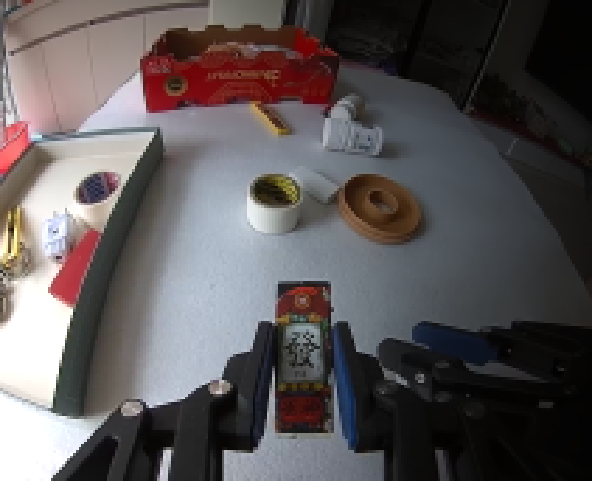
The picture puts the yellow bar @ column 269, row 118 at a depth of 37 centimetres.
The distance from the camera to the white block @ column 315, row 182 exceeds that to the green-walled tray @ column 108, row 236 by 9 centimetres.
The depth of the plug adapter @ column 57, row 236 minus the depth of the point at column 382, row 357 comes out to 4 centimetres.
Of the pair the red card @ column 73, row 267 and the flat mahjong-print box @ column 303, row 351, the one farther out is the red card.
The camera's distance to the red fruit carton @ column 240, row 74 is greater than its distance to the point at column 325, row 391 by 26 centimetres.
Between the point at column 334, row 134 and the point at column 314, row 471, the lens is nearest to the point at column 314, row 471.
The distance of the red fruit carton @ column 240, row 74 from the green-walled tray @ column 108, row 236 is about 29 centimetres.
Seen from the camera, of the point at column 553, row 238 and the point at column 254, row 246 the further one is the point at column 553, row 238.
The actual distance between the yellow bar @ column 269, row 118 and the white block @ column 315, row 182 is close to 15 centimetres.
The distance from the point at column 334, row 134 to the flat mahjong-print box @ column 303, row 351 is 27 centimetres.
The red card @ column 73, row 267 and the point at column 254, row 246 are 15 centimetres apart.
